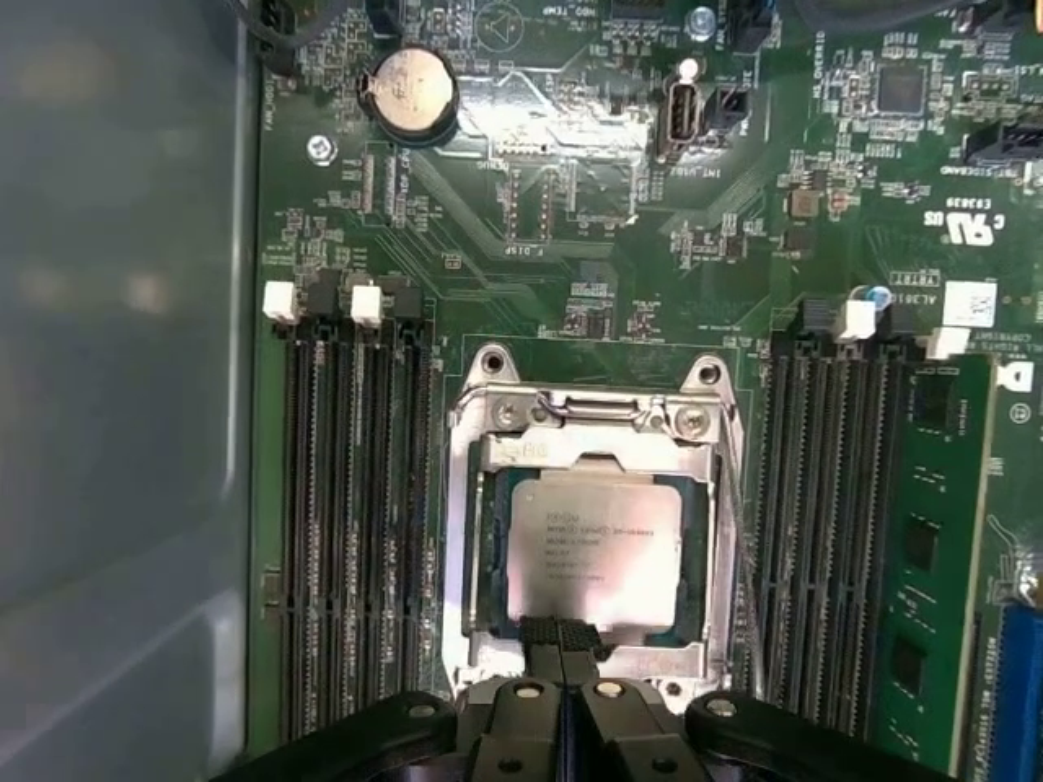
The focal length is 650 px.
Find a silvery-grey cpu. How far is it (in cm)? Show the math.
Location: (597, 544)
Endpoints: (509, 542), (679, 558)
Apparent size = √((679 - 509)² + (558 - 542)²) = 171 px
Actual size ≈ 4.4 cm
Depth = focal length · actual size / apparent size = 650 · 4.4 / 171 = 16.7 cm
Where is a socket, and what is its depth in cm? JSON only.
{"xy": [478, 554], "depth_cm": 17.0}
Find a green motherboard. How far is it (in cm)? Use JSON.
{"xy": [571, 214], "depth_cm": 16.7}
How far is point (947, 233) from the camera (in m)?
0.166
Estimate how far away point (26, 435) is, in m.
0.098
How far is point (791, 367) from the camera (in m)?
0.165
